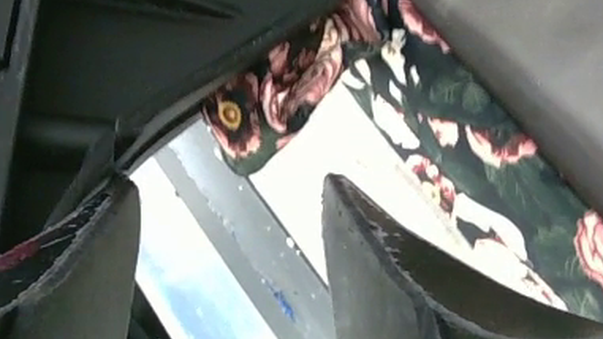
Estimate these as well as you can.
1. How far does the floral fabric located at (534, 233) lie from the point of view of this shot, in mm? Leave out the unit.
149
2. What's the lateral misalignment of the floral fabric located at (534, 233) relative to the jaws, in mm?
right by 73
